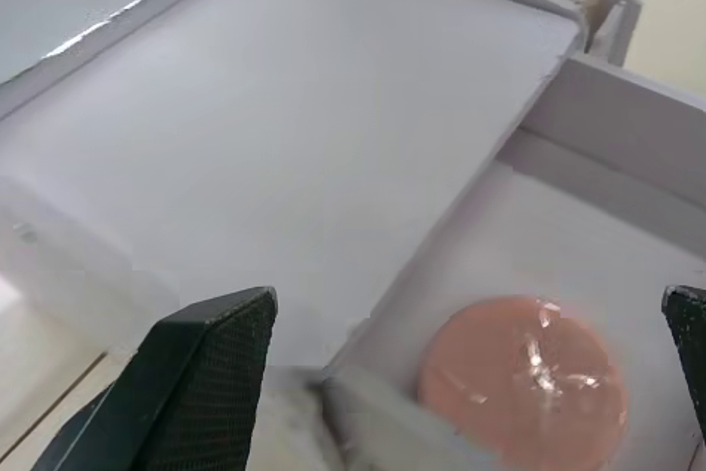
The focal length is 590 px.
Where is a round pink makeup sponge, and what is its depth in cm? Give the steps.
Pixel: (528, 384)
Edges: (444, 324), (616, 445)
Size in the image = sqrt((616 - 444)^2 + (445 - 324)^2) = 210 px
Real size ≈ 5.4 cm
Depth = focal length * real size / size in the image = 590 * 5.4 / 210 = 15.2 cm
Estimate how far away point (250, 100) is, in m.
0.17
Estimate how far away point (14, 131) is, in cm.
16.5
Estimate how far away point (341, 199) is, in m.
0.15
